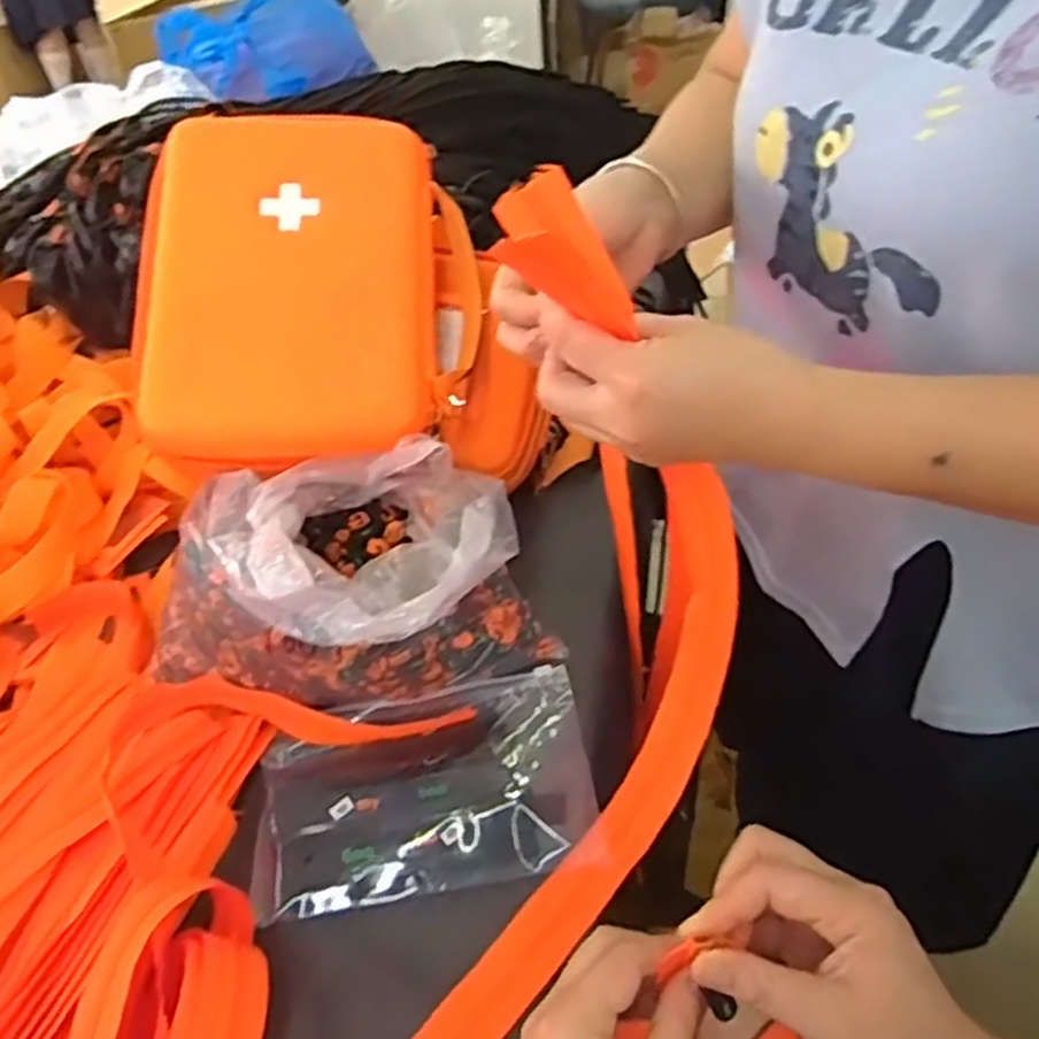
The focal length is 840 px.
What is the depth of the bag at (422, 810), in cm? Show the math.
Edge pixels: (255, 841), (589, 764)
Real size ≈ 20.3 cm
Apparent size = √((589 − 255)² + (841 − 764)²) = 343 px
Depth = focal length × real size ÷ apparent size = 840 × 20.3 ÷ 343 = 49.7 cm
